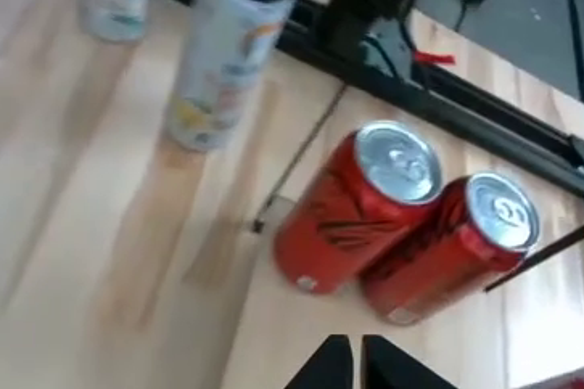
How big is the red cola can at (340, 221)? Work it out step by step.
Actual span ≈ 12.4 cm
Endpoints: (286, 276), (423, 140)
Span in the image = √((423 - 286)² + (276 - 140)²) = 193 px
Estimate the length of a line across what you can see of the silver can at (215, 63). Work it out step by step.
Actual span ≈ 5.4 cm
Endpoints: (183, 55), (259, 74)
Span in the image = √((259 - 183)² + (74 - 55)²) = 78 px
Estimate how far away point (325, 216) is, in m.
0.296
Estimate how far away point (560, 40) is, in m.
2.691
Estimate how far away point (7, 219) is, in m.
0.349
